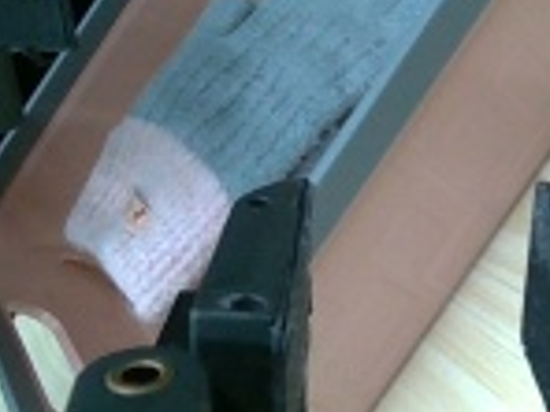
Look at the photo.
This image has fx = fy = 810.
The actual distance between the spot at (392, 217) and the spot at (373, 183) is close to 1.7 cm.
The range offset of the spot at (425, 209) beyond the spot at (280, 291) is 16.6 cm.
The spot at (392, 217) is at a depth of 23.7 cm.
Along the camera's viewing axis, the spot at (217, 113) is 28.0 cm out.
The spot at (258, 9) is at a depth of 31.1 cm.
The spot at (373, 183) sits 22.4 cm from the camera.
